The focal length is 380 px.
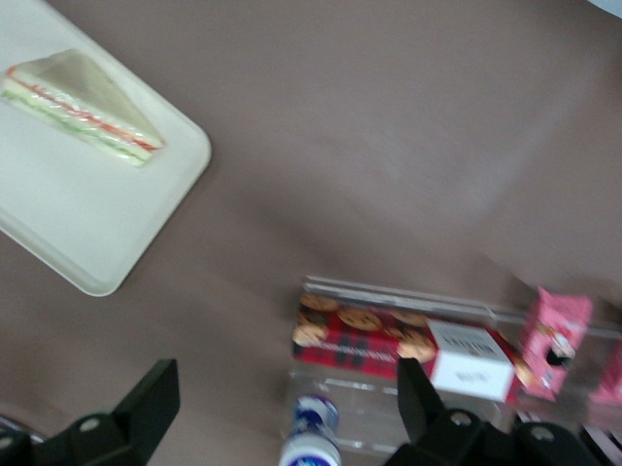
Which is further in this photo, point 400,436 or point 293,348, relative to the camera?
point 400,436

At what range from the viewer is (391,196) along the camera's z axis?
0.456 metres

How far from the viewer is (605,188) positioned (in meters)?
0.440

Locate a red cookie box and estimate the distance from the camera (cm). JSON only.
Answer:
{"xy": [389, 340], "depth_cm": 37.2}

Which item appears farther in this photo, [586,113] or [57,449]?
[586,113]

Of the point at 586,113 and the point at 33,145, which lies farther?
the point at 33,145

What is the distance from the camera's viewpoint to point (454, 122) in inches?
17.21

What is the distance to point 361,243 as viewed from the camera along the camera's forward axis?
0.467 m

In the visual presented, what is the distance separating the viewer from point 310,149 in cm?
45.2

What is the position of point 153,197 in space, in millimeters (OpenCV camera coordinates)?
(-204, -45, 469)

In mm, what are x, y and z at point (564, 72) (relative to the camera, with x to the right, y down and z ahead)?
(283, -184, 422)

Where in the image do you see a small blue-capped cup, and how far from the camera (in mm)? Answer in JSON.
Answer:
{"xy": [313, 427], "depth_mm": 357}

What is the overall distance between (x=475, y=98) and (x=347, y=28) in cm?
16.9

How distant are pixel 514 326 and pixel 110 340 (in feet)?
1.745

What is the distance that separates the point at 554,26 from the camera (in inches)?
16.31

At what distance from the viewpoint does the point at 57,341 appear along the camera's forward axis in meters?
0.513

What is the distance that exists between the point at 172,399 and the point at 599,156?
510 mm

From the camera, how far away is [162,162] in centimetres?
46.1

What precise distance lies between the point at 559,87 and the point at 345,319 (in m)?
0.359
